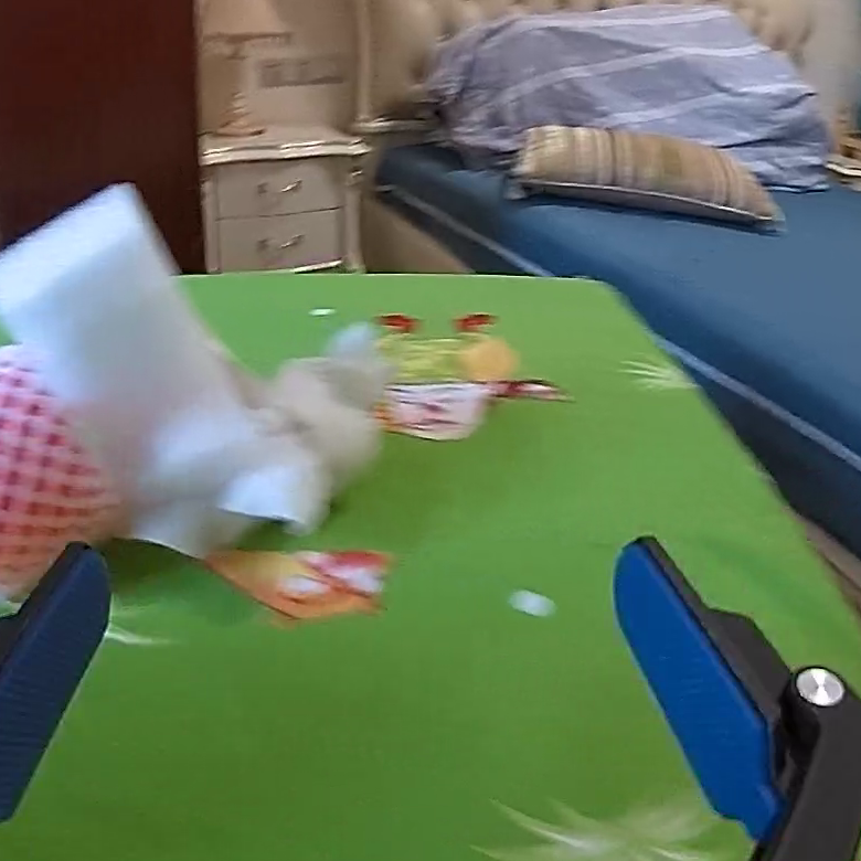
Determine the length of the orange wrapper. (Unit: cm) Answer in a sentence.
The longest measurement of the orange wrapper is around 5.3 centimeters.
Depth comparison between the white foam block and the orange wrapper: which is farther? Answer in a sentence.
In this photo, of the white foam block and the orange wrapper, the more distant one is the orange wrapper.
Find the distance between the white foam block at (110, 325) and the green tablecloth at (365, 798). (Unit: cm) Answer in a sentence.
Measured point to point, the white foam block and the green tablecloth are 15.4 centimeters apart.
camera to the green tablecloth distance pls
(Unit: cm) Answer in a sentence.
The camera is separated from the green tablecloth by 15.6 centimeters.
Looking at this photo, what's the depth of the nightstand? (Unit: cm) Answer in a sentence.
The camera sees the nightstand at a depth of 166.6 centimeters.
